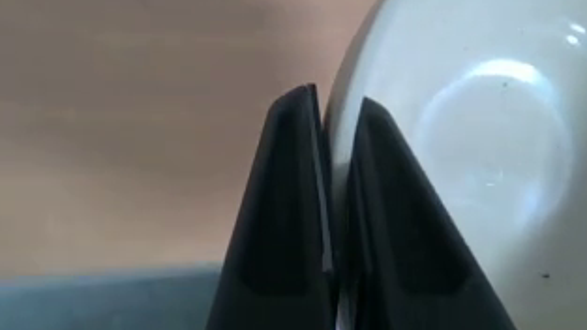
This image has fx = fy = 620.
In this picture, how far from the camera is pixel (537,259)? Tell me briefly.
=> The estimated depth of pixel (537,259) from the camera is 17.4 cm.
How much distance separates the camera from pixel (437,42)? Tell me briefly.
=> Seen from the camera, pixel (437,42) lies at a depth of 15.1 cm.
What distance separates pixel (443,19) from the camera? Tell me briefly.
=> The depth of pixel (443,19) is 14.6 cm.
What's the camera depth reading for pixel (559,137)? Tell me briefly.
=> Relative to the camera, pixel (559,137) sits at a depth of 17.4 cm.
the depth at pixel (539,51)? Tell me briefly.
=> Pixel (539,51) sits 16.5 cm from the camera.
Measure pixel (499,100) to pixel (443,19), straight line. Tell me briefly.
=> The straight-line distance between pixel (499,100) and pixel (443,19) is 3.5 cm.
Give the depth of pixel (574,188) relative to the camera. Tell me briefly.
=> The camera sees pixel (574,188) at a depth of 17.4 cm.
